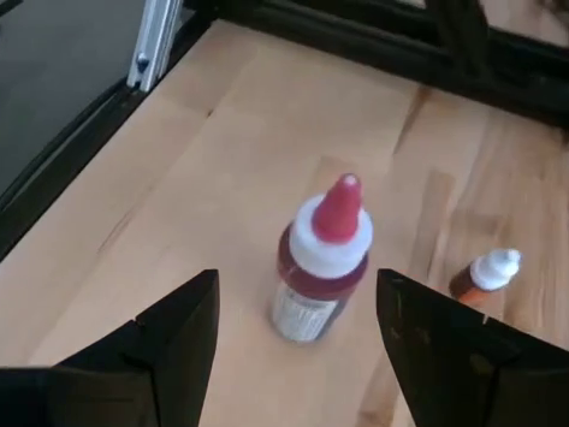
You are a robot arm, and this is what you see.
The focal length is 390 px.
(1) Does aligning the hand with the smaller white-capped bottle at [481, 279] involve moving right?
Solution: yes
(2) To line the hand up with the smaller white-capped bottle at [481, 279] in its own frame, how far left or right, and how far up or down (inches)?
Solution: 3.9 in right, then 1.7 in down
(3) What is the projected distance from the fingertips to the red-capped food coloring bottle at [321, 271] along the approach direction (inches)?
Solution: approximately 0.9 in
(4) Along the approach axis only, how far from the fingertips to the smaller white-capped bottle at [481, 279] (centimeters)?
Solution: approximately 7.9 cm
